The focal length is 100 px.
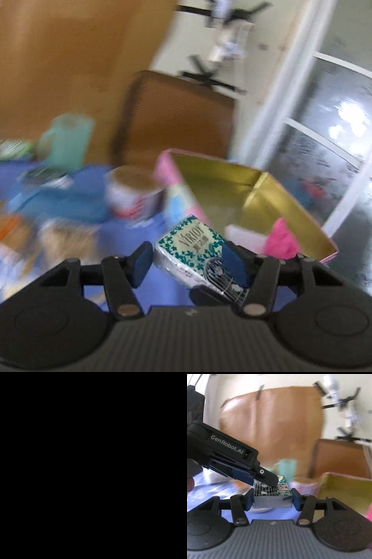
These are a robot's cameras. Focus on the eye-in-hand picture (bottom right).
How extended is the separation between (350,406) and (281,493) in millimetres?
560

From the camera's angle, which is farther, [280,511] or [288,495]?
[280,511]

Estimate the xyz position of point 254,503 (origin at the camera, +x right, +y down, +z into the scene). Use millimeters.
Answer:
(-28, 42, 114)

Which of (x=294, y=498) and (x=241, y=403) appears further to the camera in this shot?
(x=241, y=403)

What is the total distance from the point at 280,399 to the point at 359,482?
600 millimetres

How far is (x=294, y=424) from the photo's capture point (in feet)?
1.80

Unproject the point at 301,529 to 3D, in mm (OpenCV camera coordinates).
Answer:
(13, 35, 51)

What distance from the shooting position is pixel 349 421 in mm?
406

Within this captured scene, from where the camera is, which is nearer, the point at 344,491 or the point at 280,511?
the point at 280,511

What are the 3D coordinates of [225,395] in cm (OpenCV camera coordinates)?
(-46.2, -62.7, 68.8)

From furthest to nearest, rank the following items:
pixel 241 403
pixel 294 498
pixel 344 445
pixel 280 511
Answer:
pixel 241 403
pixel 344 445
pixel 280 511
pixel 294 498

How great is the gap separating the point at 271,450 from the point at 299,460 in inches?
6.93

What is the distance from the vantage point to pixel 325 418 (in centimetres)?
48.8

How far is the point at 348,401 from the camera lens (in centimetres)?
37.6

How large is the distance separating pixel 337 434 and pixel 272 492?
51.9 centimetres

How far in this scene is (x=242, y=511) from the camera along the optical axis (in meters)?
0.07

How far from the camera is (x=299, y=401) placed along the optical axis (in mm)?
509

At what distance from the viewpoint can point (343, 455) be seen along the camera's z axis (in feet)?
1.51

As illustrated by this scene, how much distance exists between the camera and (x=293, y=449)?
1.908 ft

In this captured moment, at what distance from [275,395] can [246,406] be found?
226 mm

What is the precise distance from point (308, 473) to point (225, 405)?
83.4 cm

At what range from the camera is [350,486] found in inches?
14.39

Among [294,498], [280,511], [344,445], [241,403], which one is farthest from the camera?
[241,403]
